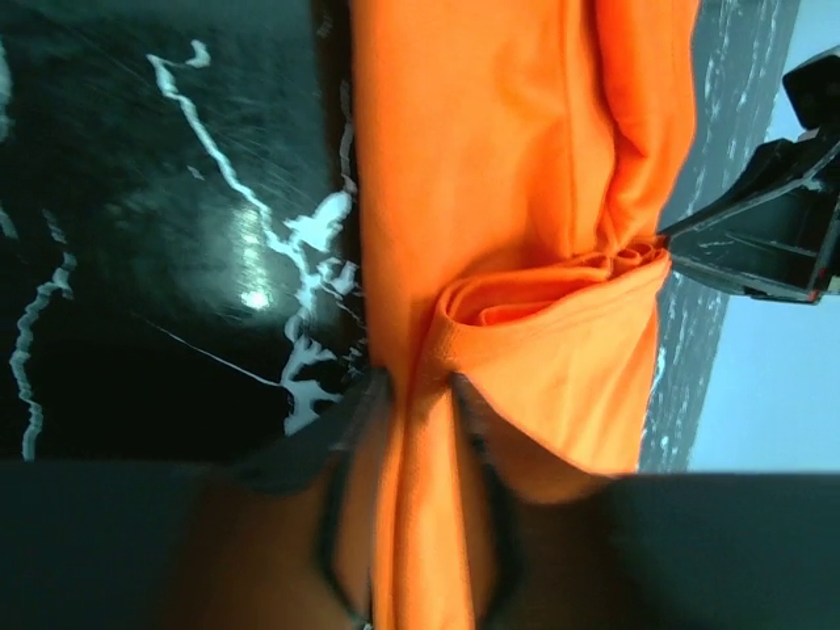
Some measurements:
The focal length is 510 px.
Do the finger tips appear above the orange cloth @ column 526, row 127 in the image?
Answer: No.
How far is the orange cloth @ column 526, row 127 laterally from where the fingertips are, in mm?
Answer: 36 mm right, approximately.
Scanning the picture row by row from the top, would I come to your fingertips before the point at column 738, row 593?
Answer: Yes.
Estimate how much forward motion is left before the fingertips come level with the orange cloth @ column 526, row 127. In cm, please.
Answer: Still 7.5 cm.
